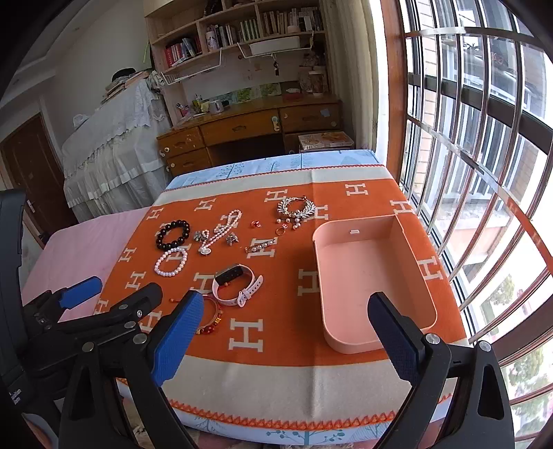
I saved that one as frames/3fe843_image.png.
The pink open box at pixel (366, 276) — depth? 280 mm
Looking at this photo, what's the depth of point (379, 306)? 95 mm
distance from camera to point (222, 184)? 539 mm
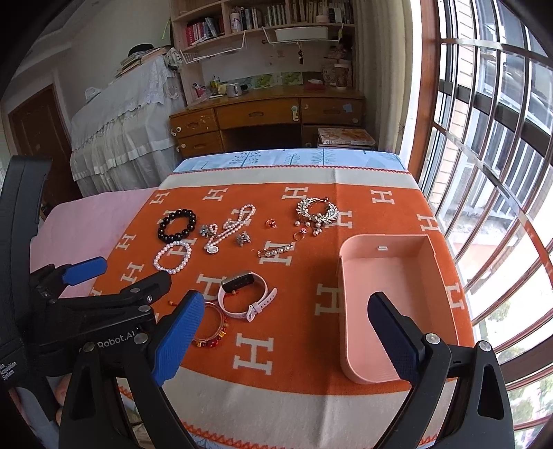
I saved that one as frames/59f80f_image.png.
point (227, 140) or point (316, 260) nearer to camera point (316, 260)
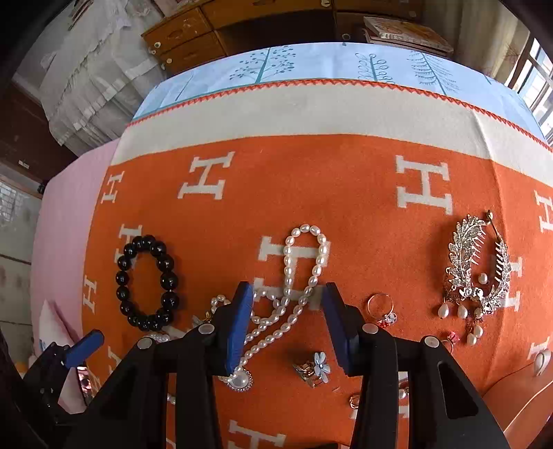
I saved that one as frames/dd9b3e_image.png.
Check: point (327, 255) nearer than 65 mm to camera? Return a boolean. false
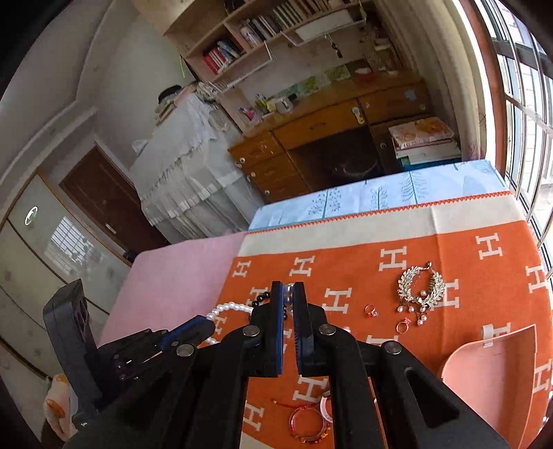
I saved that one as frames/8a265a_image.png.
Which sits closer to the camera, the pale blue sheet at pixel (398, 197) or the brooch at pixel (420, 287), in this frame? the brooch
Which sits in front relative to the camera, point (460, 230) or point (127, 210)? point (460, 230)
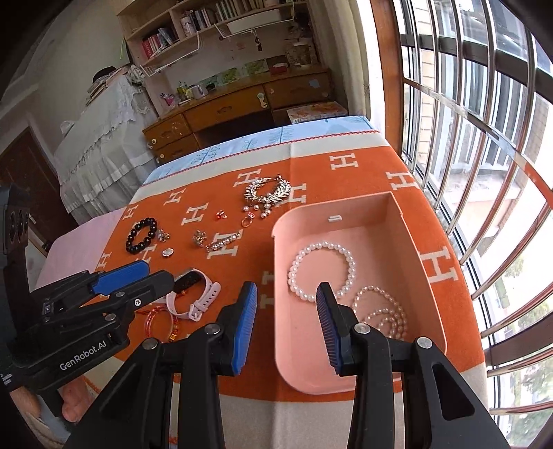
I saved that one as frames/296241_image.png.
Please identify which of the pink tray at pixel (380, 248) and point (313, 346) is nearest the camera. point (313, 346)
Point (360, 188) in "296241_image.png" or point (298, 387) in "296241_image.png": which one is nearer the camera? point (298, 387) in "296241_image.png"
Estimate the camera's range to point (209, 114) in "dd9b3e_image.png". 189 mm
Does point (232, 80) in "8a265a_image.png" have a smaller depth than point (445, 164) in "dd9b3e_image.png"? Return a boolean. false
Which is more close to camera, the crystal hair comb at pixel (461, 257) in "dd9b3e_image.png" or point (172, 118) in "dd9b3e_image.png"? the crystal hair comb at pixel (461, 257) in "dd9b3e_image.png"
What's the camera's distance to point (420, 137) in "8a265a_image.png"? 604 mm
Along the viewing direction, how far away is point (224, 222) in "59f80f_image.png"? 375 mm
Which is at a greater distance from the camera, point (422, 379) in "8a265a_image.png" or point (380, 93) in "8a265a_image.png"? point (380, 93) in "8a265a_image.png"
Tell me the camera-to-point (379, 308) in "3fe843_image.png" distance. 95 mm
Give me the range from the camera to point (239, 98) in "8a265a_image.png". 1306 mm
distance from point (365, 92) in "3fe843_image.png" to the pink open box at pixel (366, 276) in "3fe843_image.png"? 648 mm
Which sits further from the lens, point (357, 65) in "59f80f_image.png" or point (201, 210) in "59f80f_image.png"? point (357, 65) in "59f80f_image.png"
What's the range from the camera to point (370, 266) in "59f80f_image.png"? 278 mm
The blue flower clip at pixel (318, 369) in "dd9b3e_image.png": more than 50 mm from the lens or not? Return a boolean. true
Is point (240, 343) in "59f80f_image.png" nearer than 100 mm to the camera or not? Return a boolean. false
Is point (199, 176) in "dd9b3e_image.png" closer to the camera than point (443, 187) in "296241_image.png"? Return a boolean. true
